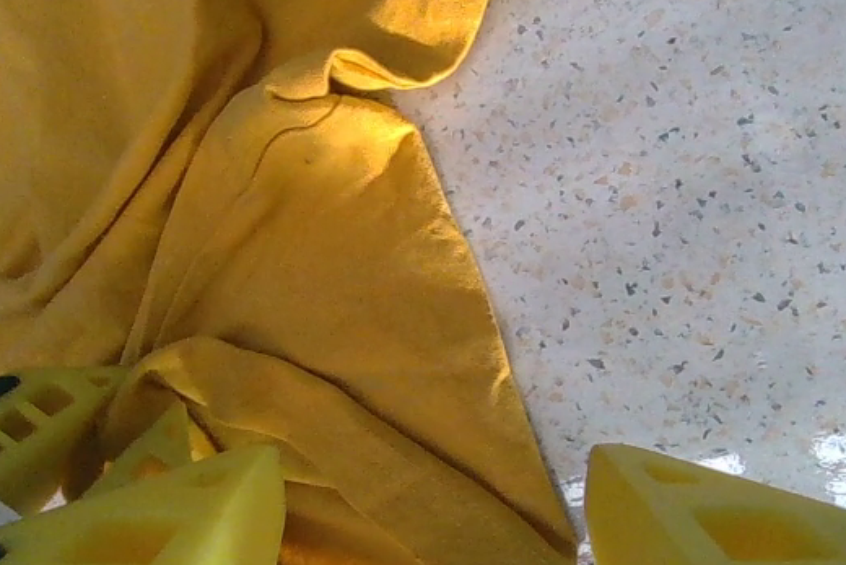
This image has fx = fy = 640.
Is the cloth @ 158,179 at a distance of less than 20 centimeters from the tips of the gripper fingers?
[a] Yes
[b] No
[a] Yes

